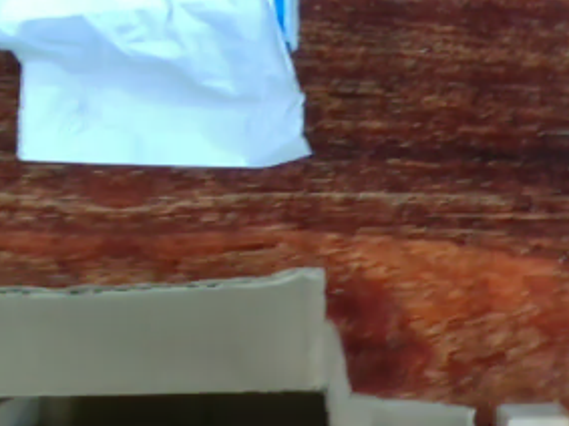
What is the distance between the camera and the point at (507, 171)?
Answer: around 17.3 inches
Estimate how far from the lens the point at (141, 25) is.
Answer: around 15.6 inches
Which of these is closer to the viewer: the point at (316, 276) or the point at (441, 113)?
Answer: the point at (316, 276)
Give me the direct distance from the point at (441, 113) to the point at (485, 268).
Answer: around 3.1 inches
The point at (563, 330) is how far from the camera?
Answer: around 17.2 inches
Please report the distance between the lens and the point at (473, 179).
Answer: around 17.3 inches
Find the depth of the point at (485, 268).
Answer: around 17.3 inches
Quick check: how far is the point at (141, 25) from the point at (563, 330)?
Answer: around 9.6 inches
